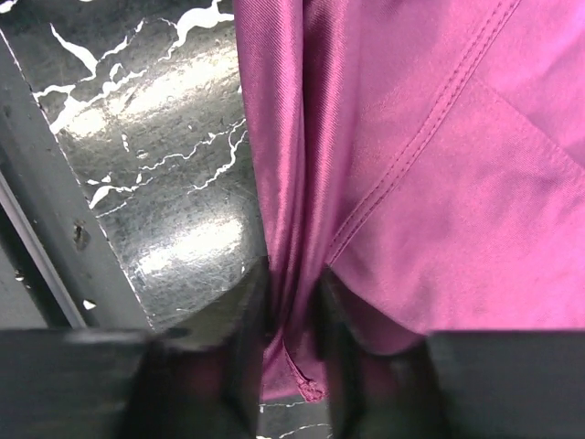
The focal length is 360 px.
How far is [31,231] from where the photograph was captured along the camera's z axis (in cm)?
16.2

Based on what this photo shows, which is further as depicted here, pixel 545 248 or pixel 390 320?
pixel 545 248

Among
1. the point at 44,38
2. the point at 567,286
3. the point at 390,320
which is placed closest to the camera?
the point at 390,320

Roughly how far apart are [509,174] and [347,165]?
0.073m

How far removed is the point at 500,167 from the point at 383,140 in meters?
0.054

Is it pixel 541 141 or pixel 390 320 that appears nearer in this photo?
pixel 390 320

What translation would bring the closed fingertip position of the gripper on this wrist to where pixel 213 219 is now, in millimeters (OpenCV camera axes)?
(-35, -21, 10)

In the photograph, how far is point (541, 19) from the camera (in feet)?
0.474

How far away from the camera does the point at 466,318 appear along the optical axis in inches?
6.55

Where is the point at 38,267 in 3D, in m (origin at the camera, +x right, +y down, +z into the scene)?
(-0.121, 0.021, 0.167)

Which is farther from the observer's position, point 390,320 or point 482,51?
point 482,51

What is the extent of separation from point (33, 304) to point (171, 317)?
64 mm

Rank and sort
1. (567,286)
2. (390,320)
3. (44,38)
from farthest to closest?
(567,286) > (44,38) > (390,320)

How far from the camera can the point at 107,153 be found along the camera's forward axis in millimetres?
152

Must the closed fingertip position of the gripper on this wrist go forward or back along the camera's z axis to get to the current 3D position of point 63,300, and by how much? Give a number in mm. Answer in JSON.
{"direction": "forward", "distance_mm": 24}

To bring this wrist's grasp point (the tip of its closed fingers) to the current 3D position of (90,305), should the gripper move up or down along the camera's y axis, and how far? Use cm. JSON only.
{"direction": "down", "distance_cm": 2.1}

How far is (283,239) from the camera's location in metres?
0.129

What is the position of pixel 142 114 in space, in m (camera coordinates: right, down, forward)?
(-0.065, -0.046, 0.150)

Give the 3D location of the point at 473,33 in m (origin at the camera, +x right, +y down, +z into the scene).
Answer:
(0.071, -0.077, 0.143)

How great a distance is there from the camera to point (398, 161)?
0.494ft

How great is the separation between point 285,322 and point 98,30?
5.46 inches

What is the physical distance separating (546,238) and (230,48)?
161 millimetres

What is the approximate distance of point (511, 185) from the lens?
156 millimetres

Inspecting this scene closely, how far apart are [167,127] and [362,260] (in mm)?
101

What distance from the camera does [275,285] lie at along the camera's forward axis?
0.436ft

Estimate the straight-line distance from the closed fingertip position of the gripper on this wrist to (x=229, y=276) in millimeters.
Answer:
33

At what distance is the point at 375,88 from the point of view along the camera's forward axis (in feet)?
0.473
